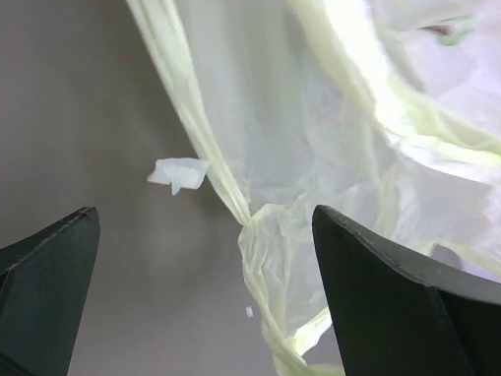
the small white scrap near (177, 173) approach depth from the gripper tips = 8.3cm.
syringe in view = False.
